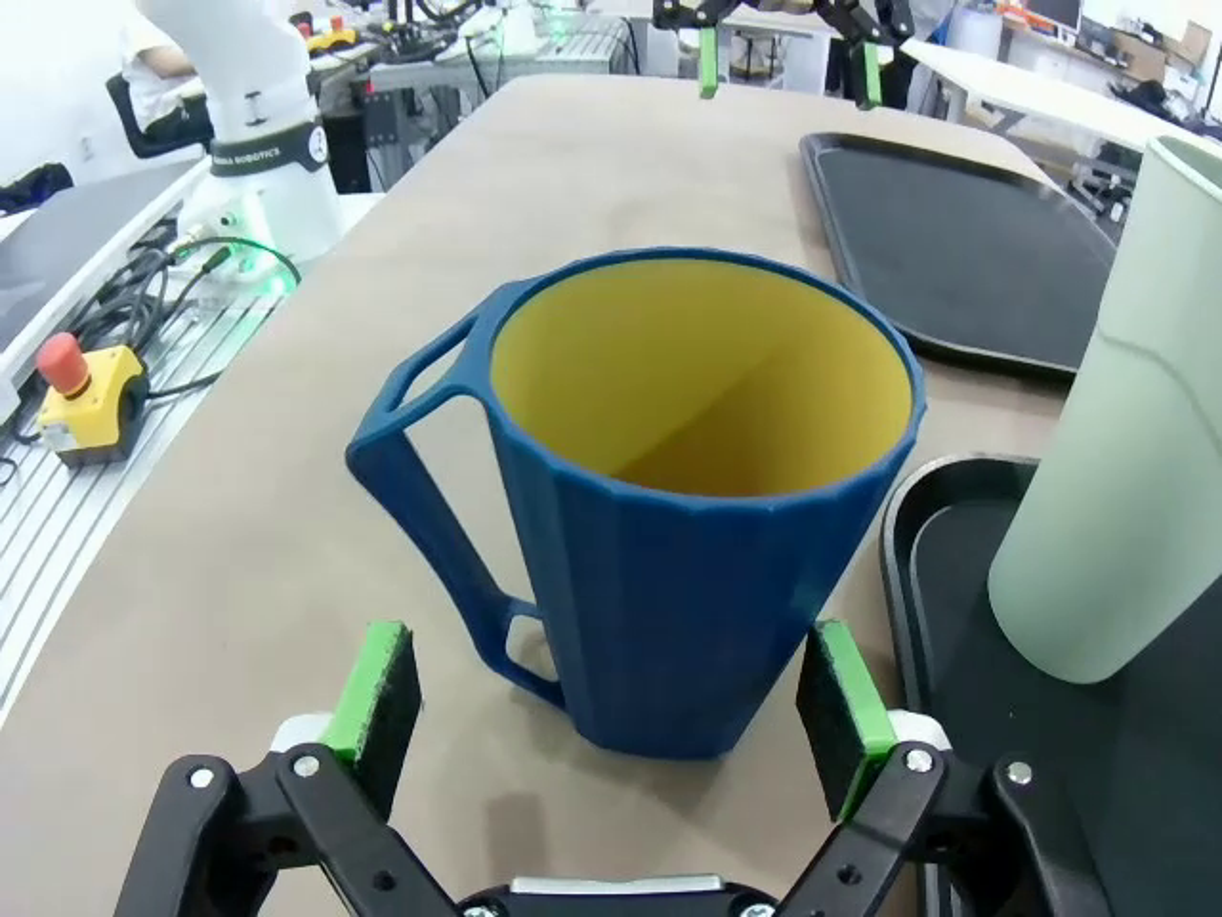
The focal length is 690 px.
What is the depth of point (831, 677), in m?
0.12
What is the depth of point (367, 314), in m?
0.34
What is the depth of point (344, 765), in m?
0.09
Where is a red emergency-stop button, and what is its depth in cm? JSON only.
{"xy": [71, 362], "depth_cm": 40.3}
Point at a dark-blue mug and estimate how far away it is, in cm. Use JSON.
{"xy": [669, 554], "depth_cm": 9.9}
